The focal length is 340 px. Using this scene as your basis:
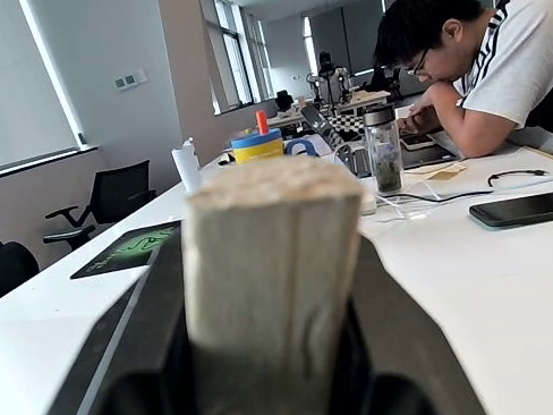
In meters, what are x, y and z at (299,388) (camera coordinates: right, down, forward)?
(0.004, 0.033, 0.063)

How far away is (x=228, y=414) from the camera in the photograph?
63mm

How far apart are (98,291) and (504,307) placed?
1.872 ft

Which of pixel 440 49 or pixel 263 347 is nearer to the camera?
pixel 263 347

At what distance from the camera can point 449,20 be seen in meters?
0.872

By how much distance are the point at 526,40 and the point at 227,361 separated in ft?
3.020

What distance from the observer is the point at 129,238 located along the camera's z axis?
2.631 ft

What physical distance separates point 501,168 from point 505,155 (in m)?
0.094

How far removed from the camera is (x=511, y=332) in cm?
31.0

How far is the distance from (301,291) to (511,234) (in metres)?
0.503

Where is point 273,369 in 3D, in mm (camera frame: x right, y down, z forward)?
(-1, 29, 61)

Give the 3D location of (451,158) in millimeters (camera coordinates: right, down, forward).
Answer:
(399, -112, 820)

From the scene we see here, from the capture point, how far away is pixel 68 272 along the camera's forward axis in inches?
26.75

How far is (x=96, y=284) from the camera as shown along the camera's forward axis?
0.599 meters

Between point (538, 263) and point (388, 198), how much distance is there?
0.967 ft

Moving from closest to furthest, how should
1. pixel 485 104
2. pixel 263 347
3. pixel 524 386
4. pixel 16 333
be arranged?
pixel 263 347
pixel 524 386
pixel 16 333
pixel 485 104

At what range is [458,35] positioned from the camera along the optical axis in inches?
34.60

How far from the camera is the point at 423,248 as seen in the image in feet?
1.554

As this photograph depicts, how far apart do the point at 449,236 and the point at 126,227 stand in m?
0.766

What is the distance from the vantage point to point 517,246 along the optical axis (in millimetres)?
433

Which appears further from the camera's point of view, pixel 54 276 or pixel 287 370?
pixel 54 276

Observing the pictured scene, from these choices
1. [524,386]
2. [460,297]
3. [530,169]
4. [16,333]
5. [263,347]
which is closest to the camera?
[263,347]

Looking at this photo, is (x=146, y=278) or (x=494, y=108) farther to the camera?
(x=494, y=108)
